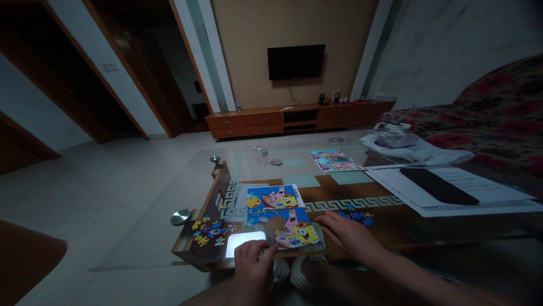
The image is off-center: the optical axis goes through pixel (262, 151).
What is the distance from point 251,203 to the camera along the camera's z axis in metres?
0.387

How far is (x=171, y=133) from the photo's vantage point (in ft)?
6.995

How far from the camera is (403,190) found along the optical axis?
0.386 meters

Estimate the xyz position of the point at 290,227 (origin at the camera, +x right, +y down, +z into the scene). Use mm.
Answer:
(67, 239, 314)

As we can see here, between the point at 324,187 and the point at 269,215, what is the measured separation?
1.423 feet

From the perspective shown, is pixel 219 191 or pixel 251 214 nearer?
pixel 251 214

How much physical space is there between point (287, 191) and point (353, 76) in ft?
7.921

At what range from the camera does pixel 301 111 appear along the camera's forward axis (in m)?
1.727

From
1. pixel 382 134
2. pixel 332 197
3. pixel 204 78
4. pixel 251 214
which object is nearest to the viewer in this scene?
pixel 251 214

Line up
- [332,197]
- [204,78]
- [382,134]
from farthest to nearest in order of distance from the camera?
[204,78] > [332,197] > [382,134]

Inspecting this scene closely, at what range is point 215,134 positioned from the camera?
5.731 feet

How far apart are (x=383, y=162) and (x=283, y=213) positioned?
596 mm

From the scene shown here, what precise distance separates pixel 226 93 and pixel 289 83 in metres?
0.856

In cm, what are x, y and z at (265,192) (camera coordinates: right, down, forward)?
(1.1, 17.5, 42.4)

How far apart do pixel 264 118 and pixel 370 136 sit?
1.230 m

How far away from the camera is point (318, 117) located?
1806 mm

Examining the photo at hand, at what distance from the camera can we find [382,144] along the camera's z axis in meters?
0.621

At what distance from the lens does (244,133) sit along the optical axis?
5.746 feet

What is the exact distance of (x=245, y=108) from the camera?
1892 millimetres

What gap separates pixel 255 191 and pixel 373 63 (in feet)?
7.829

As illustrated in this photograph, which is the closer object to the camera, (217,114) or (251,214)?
(251,214)

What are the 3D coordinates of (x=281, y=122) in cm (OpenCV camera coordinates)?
(24.8, -48.7, 172.6)
